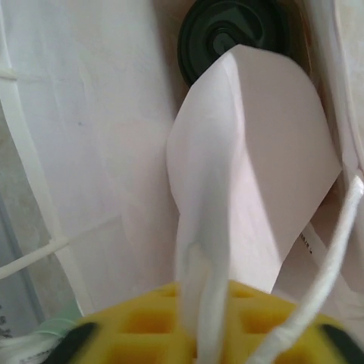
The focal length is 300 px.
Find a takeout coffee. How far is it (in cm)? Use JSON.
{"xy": [230, 33], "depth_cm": 21.2}
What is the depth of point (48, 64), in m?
0.157
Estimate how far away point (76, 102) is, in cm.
16.9
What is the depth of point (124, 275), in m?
0.161
